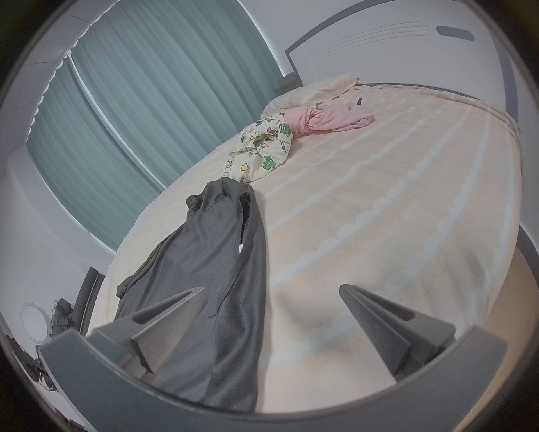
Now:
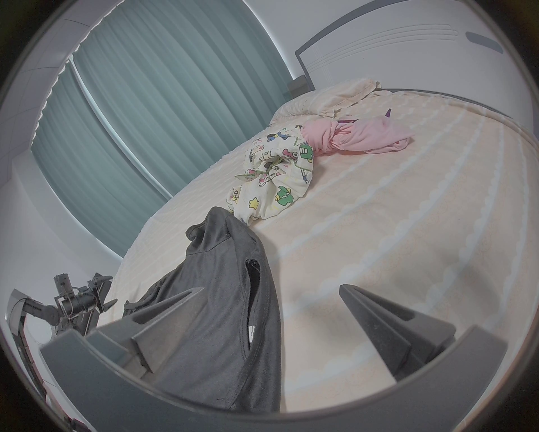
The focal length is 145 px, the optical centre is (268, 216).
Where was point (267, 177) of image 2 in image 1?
[255, 150]
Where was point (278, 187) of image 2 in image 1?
[263, 157]
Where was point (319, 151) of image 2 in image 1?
[298, 133]
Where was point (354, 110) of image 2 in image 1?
[333, 102]
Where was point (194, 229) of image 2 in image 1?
[194, 197]
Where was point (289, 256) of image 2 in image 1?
[270, 198]
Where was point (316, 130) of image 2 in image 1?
[295, 116]
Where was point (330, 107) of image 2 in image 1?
[313, 100]
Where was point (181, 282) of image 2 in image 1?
[182, 238]
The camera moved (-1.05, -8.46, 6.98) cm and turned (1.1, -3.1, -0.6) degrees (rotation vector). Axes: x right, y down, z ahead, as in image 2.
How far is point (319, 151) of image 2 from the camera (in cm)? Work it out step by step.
Match in image 1: (298, 133)
Lens distortion: too large to triangulate
Estimated depth ≈ 33.2 cm
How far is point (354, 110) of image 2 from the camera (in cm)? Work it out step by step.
Match in image 1: (333, 102)
Lens distortion: too large to triangulate
Estimated depth ≈ 46.0 cm
